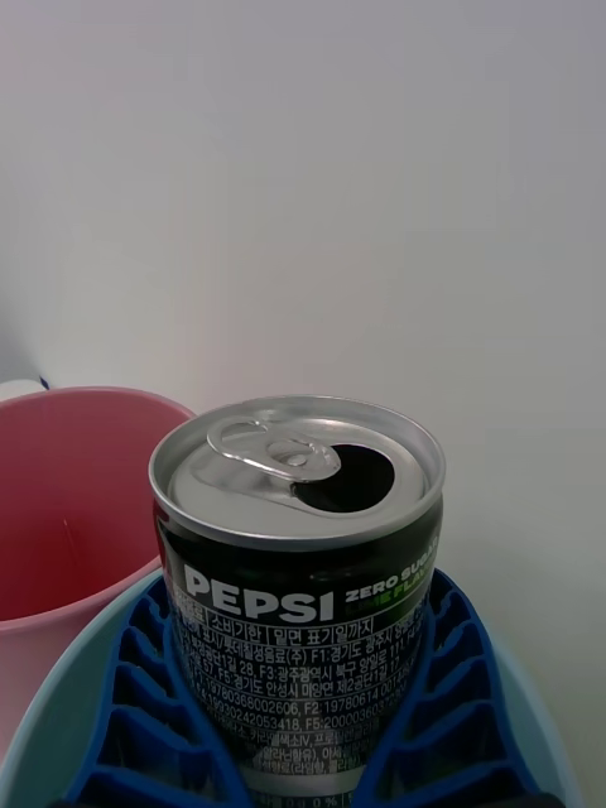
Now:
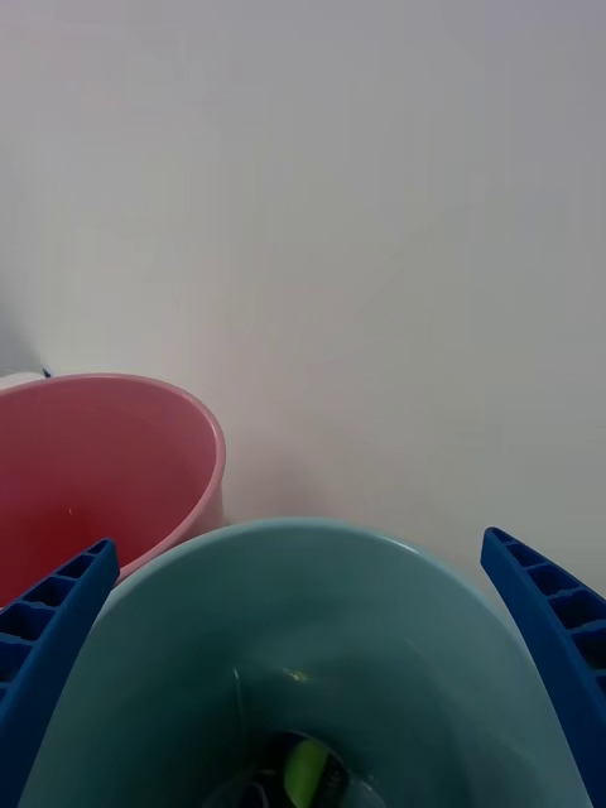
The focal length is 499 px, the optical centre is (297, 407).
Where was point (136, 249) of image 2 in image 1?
[136, 260]
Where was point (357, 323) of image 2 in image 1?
[354, 339]
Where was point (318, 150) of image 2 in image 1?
[317, 169]
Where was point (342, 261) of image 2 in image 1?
[339, 278]
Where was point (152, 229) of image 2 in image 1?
[151, 240]
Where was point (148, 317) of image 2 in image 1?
[146, 327]
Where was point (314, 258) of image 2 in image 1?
[312, 273]
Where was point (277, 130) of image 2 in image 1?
[277, 149]
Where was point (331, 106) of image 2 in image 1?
[330, 127]
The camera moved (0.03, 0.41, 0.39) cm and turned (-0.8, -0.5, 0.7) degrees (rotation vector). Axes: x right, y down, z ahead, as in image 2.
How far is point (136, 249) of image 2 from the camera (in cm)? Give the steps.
Match in image 1: (136, 260)
Lens distortion: small
Without the rotation = (136, 260) rotated by (0.8, 0.5, -0.7) degrees = (138, 255)
Disparity in y = 255 - 249 = 6 px, too small to triangulate
Depth ~ 45.2 cm
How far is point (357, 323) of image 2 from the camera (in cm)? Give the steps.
Match in image 1: (354, 339)
Lens distortion: small
Without the rotation = (354, 339) rotated by (0.8, 0.5, -0.7) degrees = (358, 331)
Disparity in y = 331 - 323 = 8 px, too small to triangulate
Depth ~ 31.9 cm
